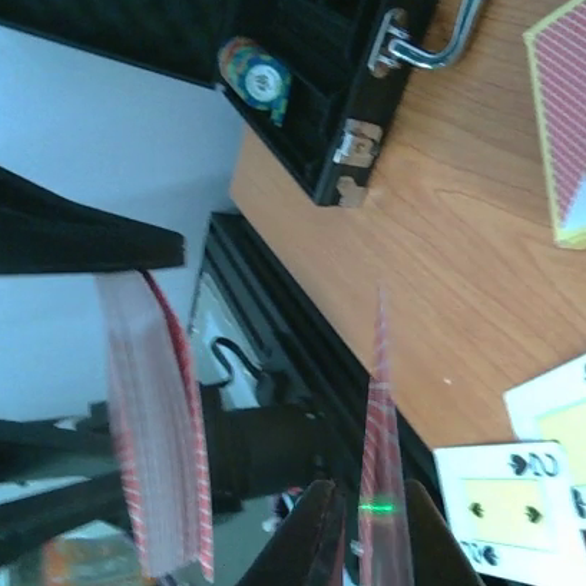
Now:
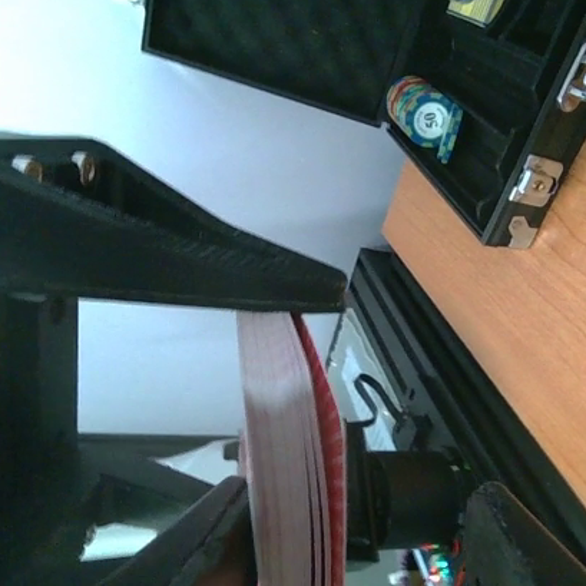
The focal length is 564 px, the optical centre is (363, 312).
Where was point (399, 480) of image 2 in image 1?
[257, 434]
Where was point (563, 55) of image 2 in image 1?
[370, 23]
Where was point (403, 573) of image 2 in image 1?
[275, 520]
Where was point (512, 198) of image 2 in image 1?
[336, 159]
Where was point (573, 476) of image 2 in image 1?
[407, 409]
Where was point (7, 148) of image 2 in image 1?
moved
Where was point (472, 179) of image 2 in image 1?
[305, 142]
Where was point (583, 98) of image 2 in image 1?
[391, 65]
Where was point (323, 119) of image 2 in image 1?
[155, 81]
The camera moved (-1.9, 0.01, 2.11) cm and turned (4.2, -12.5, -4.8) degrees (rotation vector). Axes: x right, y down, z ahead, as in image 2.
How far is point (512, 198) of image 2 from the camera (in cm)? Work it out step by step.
In image 1: (336, 159)
Lens distortion: small
With the camera's turn undone = (336, 159) rotated by (-4.2, 12.5, 4.8) degrees = (471, 204)
Parallax in x = 471 - 512 = -41 px
Pixels from centre = 471 - 363 = 108 px
Depth = (focal length * move right - pixels from centre * move ahead) / parallax = (564 * (-1.9) - 108 * 2.11) / (-41) = (-1071.6 - 227.88) / (-41) = -1299.48 / (-41) = 31.7 cm
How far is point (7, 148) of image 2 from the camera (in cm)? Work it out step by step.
In image 1: it moved, so can't triangulate
Estimated depth ≈ 10.3 cm
